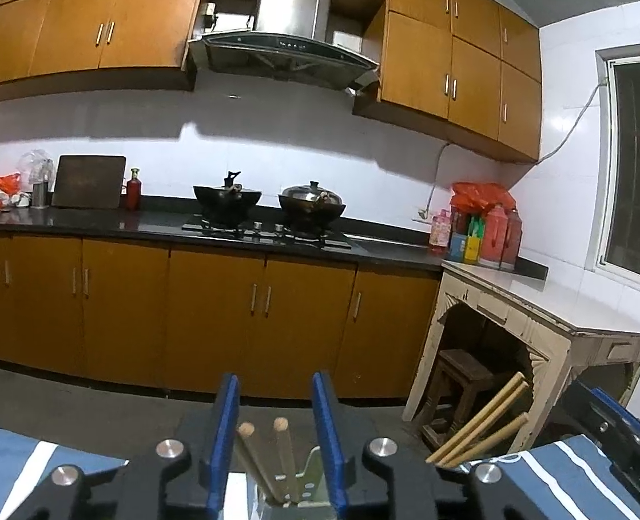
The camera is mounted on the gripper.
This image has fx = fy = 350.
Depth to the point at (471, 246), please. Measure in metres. 1.952 m
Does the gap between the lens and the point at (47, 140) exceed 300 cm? No
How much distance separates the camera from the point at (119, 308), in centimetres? 125.5 cm
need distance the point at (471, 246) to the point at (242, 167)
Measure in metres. 1.372 m
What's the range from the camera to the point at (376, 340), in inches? 61.2 in
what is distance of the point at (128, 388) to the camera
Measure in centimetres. 137.9 cm
